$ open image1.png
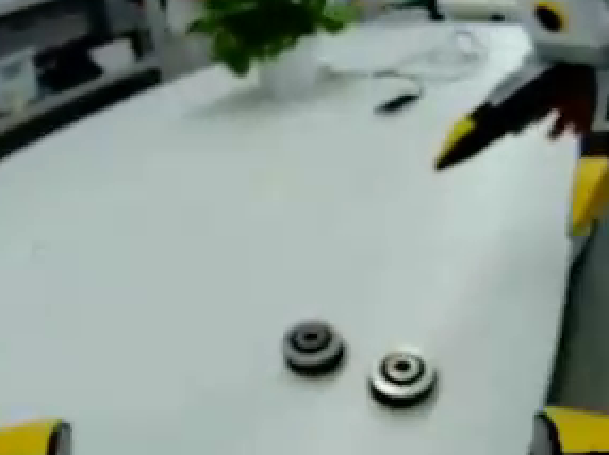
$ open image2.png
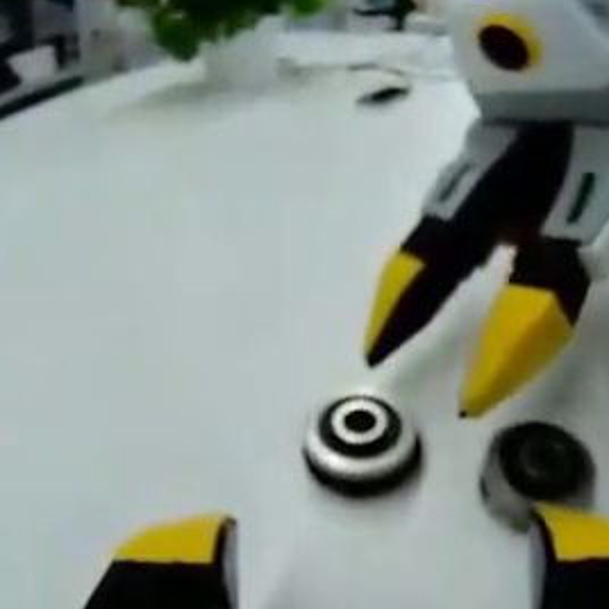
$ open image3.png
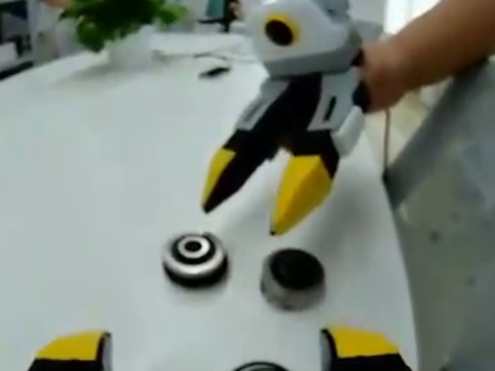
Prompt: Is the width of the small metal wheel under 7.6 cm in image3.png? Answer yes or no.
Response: Yes.

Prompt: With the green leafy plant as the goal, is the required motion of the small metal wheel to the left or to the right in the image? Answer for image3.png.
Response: Left.

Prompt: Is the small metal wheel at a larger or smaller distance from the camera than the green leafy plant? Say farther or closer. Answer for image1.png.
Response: Closer.

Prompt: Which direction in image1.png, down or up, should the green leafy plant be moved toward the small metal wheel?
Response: Down.

